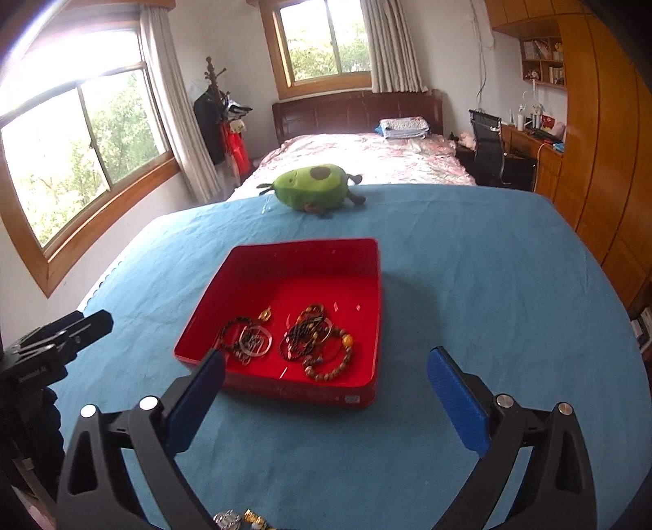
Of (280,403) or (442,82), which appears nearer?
(280,403)

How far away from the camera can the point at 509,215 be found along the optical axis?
473 millimetres

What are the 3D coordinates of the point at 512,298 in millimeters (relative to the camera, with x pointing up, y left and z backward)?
(-32, -294, -315)

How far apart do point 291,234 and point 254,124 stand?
8.626 feet

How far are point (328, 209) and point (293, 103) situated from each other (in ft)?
7.893

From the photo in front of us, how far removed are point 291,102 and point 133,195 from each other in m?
1.885

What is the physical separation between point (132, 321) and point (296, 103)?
8.761 ft

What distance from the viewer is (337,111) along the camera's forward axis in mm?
2217

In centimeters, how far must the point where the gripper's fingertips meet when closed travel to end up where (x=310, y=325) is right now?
20.7

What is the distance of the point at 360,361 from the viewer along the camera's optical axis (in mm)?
299

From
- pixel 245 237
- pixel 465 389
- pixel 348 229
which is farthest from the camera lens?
pixel 245 237

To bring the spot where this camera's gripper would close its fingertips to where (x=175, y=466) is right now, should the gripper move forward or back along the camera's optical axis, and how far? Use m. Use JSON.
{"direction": "back", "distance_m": 0.088}

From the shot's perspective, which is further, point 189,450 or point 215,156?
point 215,156

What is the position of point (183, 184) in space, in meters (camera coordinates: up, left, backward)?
(0.796, 1.206, -1.774)

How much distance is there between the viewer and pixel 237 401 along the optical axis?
11.03 inches

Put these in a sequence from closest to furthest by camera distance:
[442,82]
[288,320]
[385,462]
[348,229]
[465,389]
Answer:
[465,389] < [385,462] < [288,320] < [348,229] < [442,82]

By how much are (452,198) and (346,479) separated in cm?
62.0

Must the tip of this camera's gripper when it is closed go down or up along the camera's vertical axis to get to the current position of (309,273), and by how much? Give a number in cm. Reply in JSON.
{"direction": "up", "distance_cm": 4.5}

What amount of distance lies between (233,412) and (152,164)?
2054mm

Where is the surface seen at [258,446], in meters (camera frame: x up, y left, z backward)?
(-0.195, 0.077, -0.235)

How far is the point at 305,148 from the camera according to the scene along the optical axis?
6.927 ft

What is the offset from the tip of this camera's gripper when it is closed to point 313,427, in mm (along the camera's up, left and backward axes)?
(-132, 15, -117)

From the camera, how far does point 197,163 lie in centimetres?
174.2

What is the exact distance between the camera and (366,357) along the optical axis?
30.2 cm

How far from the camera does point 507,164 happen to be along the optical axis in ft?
4.905

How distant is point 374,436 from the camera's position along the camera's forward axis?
228mm

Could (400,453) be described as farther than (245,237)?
No
